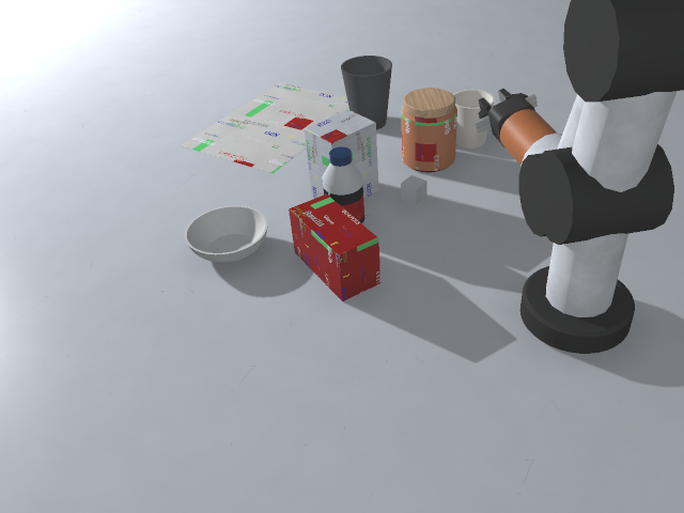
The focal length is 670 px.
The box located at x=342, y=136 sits 95 centimetres from the camera.
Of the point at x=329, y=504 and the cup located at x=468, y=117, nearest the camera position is the point at x=329, y=504.
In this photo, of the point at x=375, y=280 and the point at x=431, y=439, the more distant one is the point at x=375, y=280.
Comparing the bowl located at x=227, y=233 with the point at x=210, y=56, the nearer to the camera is the bowl located at x=227, y=233.
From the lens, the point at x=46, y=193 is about 111 centimetres away.
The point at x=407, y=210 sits 100 centimetres from the camera.
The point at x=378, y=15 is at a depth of 168 centimetres.
